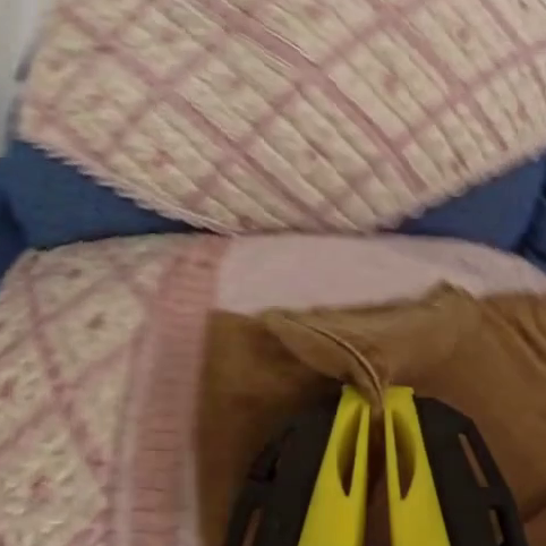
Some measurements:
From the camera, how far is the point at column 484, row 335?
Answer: That's 501 millimeters.
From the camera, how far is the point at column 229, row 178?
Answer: That's 725 millimeters.
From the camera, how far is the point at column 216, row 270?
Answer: That's 673 millimeters.
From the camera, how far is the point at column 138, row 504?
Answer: That's 324 millimeters.
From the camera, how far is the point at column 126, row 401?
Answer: That's 456 millimeters.
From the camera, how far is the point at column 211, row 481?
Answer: That's 316 millimeters.
